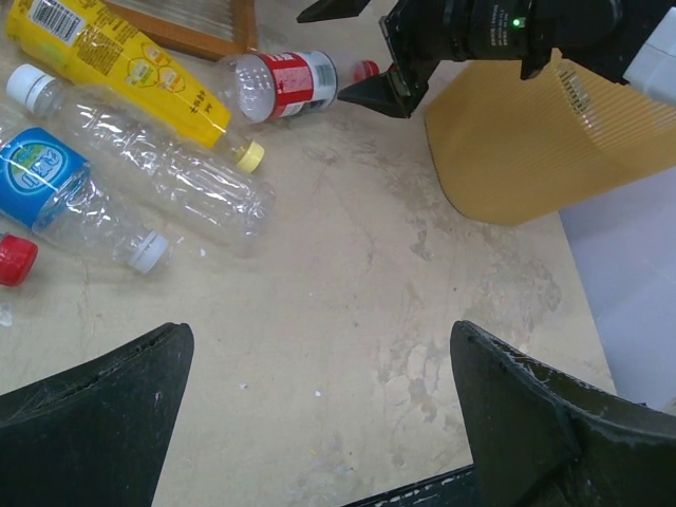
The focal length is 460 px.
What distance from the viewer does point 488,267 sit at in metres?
0.621

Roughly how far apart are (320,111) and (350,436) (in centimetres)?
36.5

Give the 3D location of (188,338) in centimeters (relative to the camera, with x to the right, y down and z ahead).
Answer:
(-4.8, 2.7, 14.6)

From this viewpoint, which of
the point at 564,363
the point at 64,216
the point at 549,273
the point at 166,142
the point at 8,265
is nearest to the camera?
the point at 8,265

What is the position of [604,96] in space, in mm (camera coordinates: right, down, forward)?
(268, -158, 452)

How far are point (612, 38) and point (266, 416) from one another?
0.386 metres

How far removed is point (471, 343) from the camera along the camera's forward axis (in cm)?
12.5

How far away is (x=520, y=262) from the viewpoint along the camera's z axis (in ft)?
2.191

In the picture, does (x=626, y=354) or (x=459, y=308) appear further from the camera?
(x=626, y=354)

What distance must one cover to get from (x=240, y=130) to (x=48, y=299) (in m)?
0.244

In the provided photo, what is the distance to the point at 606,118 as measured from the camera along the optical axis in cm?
45.5

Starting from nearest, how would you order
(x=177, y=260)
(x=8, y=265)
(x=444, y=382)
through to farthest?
(x=8, y=265), (x=177, y=260), (x=444, y=382)

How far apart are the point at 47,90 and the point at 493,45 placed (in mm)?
347

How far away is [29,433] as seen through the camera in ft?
0.232

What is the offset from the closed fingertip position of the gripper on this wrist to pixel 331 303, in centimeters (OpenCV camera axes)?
(-0.1, 2.5, 31.2)

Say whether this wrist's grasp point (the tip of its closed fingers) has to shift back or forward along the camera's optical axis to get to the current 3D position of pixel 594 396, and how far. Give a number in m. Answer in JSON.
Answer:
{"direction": "back", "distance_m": 0.064}

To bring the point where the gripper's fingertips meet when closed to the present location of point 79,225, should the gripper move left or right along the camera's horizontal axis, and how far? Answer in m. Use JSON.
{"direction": "left", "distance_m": 0.174}

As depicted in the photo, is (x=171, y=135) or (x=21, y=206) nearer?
(x=21, y=206)

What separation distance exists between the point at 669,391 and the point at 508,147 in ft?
1.559

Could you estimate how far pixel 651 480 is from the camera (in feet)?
0.176

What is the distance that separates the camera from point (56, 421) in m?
0.077

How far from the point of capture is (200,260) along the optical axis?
401mm

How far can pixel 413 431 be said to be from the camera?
0.460m

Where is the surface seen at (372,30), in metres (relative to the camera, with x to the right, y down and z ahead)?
(0.051, -0.328, 0.668)

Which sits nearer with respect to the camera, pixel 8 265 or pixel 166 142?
pixel 8 265

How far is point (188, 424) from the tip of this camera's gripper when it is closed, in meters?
0.253

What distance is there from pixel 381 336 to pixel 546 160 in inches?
10.71
